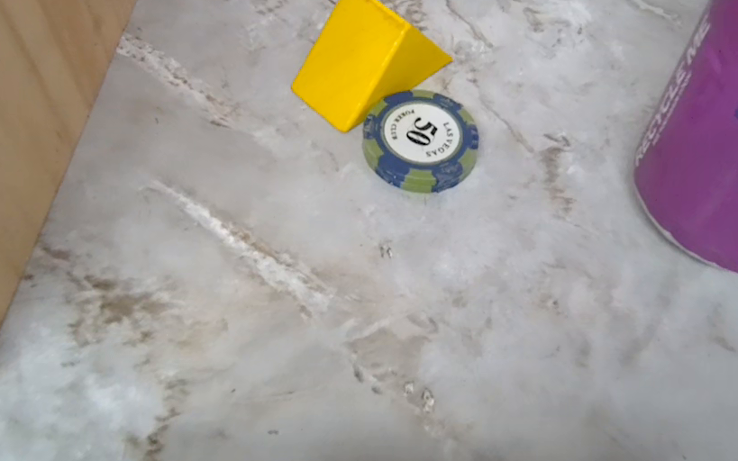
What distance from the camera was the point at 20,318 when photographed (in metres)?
0.172

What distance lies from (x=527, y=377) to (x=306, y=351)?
6.1 cm

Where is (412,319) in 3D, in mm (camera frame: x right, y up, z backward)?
(13, -24, -174)

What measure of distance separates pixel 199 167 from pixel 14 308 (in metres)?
0.063

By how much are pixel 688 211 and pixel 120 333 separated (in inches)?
6.50

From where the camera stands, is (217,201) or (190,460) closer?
(190,460)

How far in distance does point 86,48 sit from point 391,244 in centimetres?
11.7

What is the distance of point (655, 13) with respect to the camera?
264 millimetres

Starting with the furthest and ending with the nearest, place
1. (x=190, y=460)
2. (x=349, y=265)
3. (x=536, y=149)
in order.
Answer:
(x=536, y=149)
(x=349, y=265)
(x=190, y=460)

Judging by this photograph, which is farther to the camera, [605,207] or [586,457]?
[605,207]

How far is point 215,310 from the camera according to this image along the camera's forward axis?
17.5 cm

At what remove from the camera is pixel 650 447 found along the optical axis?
155 mm

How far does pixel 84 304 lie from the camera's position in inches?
6.87

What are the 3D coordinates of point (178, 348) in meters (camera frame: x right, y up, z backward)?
(-0.049, -0.029, -0.168)

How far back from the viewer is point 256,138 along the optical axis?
0.695 feet

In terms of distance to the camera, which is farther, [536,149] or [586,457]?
[536,149]

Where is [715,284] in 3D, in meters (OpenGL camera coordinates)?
(0.112, -0.016, -0.182)

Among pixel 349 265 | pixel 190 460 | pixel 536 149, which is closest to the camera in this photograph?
pixel 190 460

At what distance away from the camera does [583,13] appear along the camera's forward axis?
0.261 m

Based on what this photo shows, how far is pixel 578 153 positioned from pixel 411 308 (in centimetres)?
8.7

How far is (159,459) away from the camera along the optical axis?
152mm

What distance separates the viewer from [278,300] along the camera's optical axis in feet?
0.580

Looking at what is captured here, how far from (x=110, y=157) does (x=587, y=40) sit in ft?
0.620
